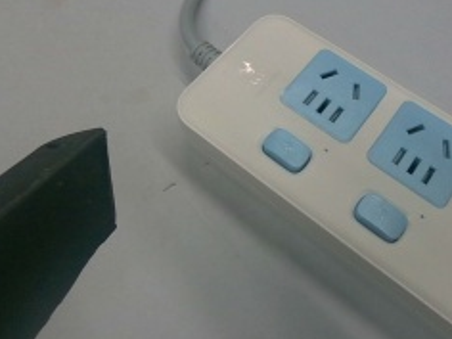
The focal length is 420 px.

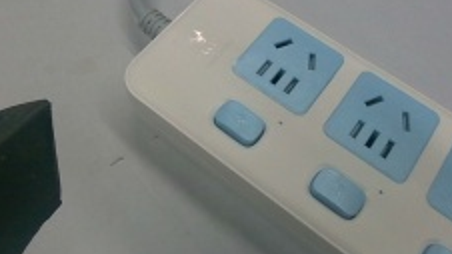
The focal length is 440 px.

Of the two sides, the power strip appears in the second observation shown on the right.
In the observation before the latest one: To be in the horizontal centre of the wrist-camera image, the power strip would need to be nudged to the left.
